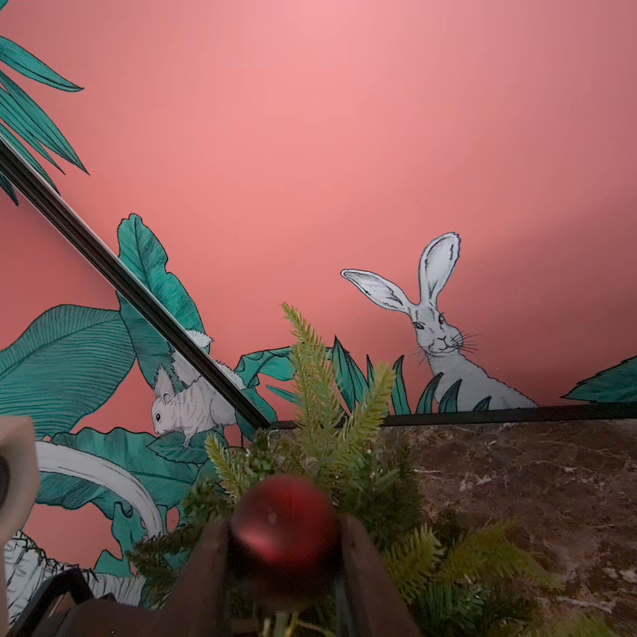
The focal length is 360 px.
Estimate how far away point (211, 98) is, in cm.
43.9
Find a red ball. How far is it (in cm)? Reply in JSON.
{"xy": [286, 529], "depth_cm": 7.9}
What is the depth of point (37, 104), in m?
0.570
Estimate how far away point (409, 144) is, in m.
0.374
